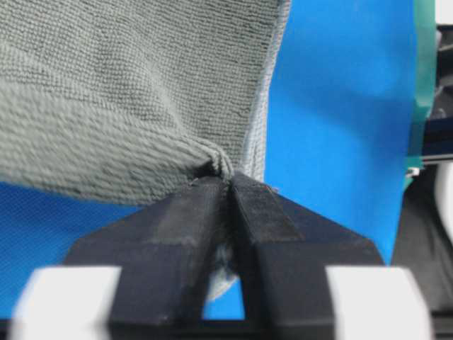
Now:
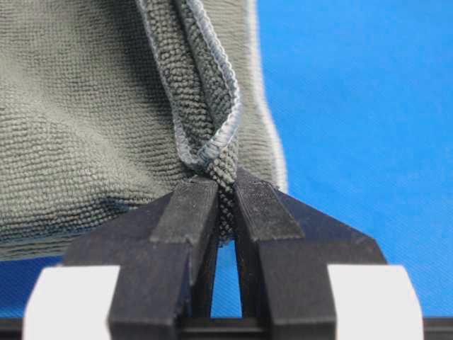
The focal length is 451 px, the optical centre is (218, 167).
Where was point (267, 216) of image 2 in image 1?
on the gripper
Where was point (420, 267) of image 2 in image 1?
out of view
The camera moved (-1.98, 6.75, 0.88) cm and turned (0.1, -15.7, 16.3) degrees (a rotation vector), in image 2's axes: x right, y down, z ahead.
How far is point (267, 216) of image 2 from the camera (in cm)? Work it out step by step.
In image 1: it moves with the camera, so can't triangulate
Estimated depth ~ 9.7 cm
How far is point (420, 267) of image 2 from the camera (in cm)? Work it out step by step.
In image 1: out of view, so can't triangulate
Estimated depth ~ 20.0 cm
